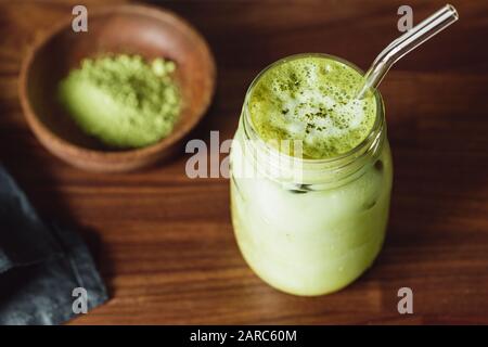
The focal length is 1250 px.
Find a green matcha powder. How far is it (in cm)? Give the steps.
Position in the image: (123, 99)
Endpoints: (59, 91), (180, 106)
Size in pixels = sqrt((180 - 59)^2 + (106 - 91)^2) = 122 px
True size ≈ 7.6 cm
Distance = focal length * true size / size in pixels = 1250 * 7.6 / 122 = 77.9 cm
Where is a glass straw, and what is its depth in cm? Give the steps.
Position in the image: (407, 46)
Endpoints: (357, 95), (453, 7)
Size in pixels = sqrt((453 - 357)^2 + (95 - 7)^2) = 130 px
True size ≈ 6.4 cm
Distance = focal length * true size / size in pixels = 1250 * 6.4 / 130 = 61.5 cm
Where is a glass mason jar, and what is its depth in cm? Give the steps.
Position in the image: (310, 206)
Endpoints: (293, 56), (319, 293)
Size in pixels = sqrt((319 - 293)^2 + (293 - 56)^2) = 238 px
True size ≈ 12.4 cm
Distance = focal length * true size / size in pixels = 1250 * 12.4 / 238 = 65.1 cm
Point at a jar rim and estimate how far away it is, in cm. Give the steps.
Position in the image: (321, 161)
Endpoints: (245, 95), (381, 131)
Size in pixels = sqrt((381 - 245)^2 + (131 - 95)^2) = 141 px
True size ≈ 6.8 cm
Distance = focal length * true size / size in pixels = 1250 * 6.8 / 141 = 60.3 cm
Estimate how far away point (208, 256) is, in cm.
73.2
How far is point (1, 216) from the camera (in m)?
0.727
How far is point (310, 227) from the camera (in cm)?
64.4
